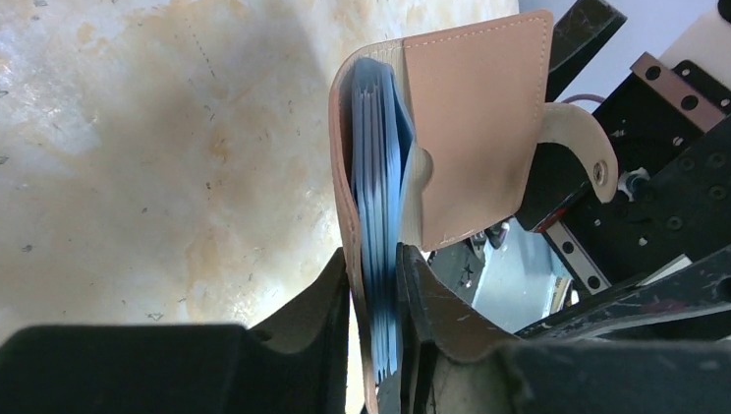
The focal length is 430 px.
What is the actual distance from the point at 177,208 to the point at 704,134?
0.671 ft

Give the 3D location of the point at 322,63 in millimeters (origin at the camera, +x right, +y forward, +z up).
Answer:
(-23, 233, 79)

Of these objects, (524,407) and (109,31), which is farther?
(109,31)

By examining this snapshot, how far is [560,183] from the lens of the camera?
0.199 meters

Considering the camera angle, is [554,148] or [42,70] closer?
[42,70]

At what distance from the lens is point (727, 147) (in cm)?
15.0

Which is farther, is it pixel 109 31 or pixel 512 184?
pixel 512 184

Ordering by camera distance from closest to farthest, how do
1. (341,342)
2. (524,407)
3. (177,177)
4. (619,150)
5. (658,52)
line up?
1. (524,407)
2. (341,342)
3. (177,177)
4. (619,150)
5. (658,52)

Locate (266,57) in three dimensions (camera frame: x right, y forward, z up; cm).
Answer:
(-4.6, 19.8, 7.0)

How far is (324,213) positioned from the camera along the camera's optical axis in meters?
0.244

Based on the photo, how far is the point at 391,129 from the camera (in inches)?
4.88

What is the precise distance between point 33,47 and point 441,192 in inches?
5.87

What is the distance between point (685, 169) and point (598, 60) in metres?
0.576

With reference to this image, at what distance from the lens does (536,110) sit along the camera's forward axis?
0.175m

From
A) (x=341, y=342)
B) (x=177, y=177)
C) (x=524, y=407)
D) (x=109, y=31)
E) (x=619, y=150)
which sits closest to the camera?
(x=524, y=407)

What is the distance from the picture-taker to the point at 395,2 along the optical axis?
0.965ft

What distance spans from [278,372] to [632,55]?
2.433 feet

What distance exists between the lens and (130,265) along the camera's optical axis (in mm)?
152

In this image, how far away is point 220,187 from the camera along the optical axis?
182 millimetres

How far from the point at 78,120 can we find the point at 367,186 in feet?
0.313

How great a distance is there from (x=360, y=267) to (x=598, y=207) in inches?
5.38

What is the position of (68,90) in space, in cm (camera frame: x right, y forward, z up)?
(-9.1, 13.2, 3.6)

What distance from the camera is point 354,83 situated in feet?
0.439
